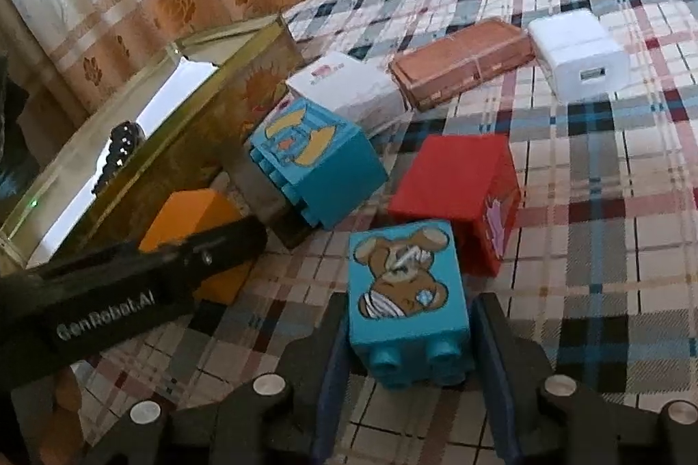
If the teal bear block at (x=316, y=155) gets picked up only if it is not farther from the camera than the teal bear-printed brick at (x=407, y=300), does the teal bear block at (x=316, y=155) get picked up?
No
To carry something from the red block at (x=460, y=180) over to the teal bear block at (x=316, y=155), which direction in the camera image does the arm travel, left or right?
Left
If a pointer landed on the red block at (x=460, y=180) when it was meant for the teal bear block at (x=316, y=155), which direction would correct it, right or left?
Left
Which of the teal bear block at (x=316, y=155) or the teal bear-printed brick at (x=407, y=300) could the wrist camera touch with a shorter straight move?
The teal bear-printed brick
